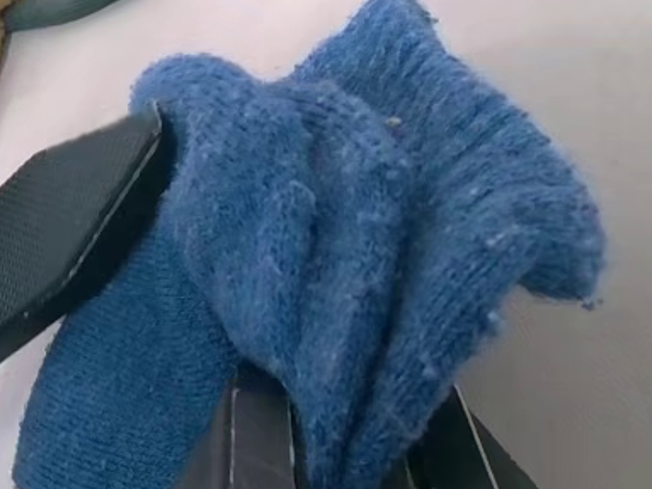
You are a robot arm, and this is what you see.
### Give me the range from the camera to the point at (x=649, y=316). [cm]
10 cm

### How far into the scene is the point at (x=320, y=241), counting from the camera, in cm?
8 cm

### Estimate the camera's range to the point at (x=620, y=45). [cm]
12 cm

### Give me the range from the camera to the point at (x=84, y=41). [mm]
210 mm

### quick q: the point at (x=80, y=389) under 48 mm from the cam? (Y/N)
N

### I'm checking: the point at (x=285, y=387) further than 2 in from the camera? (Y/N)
Y

